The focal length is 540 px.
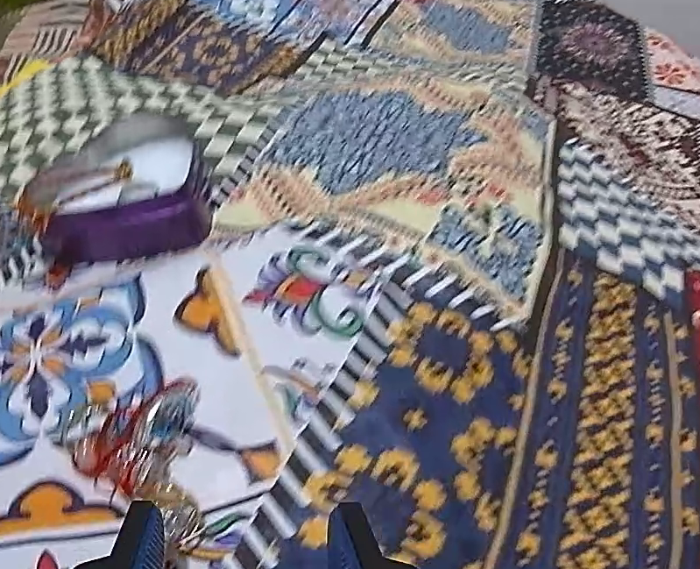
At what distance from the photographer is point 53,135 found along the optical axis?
0.330 meters

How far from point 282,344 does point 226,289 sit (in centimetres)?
3.2

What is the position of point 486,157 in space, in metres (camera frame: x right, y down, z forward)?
(0.078, -0.072, 0.292)

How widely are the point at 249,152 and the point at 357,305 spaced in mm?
154

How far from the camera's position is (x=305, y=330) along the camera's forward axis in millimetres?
192

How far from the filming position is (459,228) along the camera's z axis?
24.4 centimetres

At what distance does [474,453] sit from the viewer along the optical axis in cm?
16.8

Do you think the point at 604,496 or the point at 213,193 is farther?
the point at 213,193

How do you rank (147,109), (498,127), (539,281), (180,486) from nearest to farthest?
1. (180,486)
2. (539,281)
3. (498,127)
4. (147,109)

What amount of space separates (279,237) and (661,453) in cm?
18.4

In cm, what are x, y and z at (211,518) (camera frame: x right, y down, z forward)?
(-3.6, 6.3, 13.2)

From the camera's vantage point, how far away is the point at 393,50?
1.760 feet

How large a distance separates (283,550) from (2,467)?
0.089 m

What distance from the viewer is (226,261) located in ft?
0.686

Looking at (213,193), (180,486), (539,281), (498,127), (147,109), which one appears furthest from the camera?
(147,109)

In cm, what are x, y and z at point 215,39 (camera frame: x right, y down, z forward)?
(-11.9, -24.6, 48.5)

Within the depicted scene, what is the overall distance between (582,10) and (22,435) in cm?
78.6

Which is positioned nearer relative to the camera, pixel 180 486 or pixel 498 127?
pixel 180 486

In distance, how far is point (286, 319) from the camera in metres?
0.193

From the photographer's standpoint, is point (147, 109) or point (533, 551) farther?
point (147, 109)

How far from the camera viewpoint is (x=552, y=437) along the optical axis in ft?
0.614

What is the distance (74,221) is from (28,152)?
5.14 inches

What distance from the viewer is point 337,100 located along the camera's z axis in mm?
361
